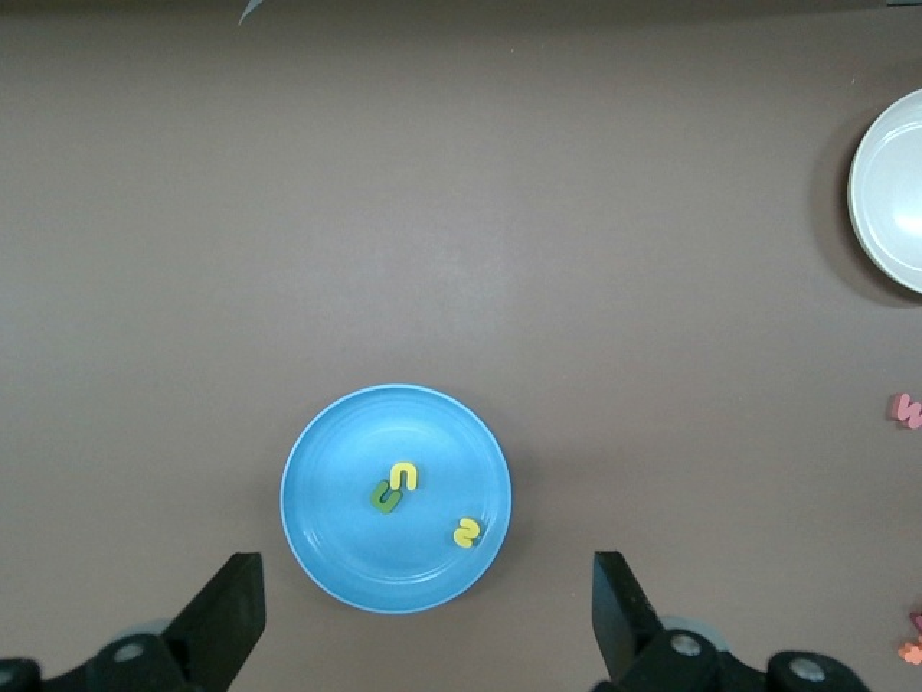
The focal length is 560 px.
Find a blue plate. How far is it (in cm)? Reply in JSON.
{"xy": [395, 561], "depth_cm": 49.8}
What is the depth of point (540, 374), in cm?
51.1
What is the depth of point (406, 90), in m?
0.507
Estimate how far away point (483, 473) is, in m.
0.502
